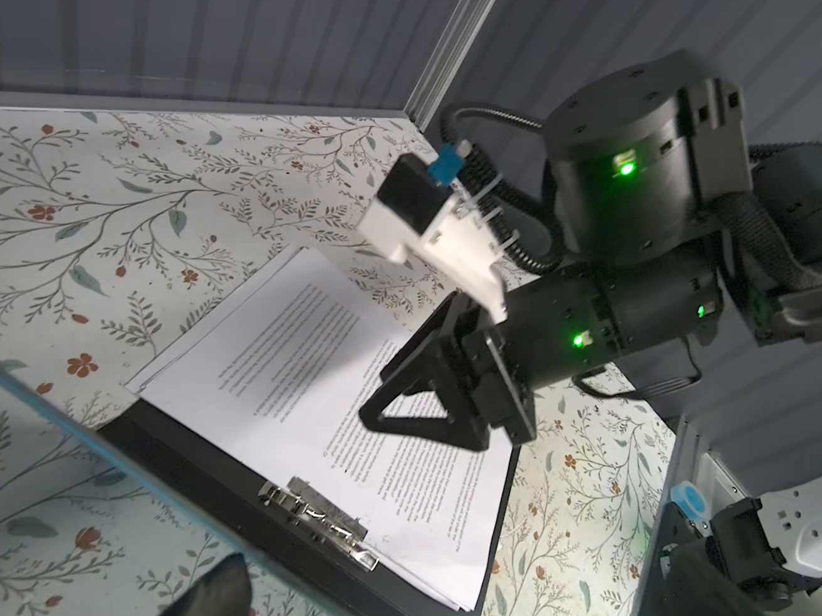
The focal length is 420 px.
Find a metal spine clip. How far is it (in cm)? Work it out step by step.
Position in the image: (329, 523)
Edge pixels: (268, 481), (377, 556)
Size in pixels = √((377 − 268)² + (556 − 481)²) = 132 px
True size ≈ 10.0 cm
Distance = focal length × true size ÷ size in pixels = 420 × 10.0 ÷ 132 = 31.8 cm
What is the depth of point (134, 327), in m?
0.32
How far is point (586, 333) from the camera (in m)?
0.21
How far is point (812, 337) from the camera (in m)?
0.18
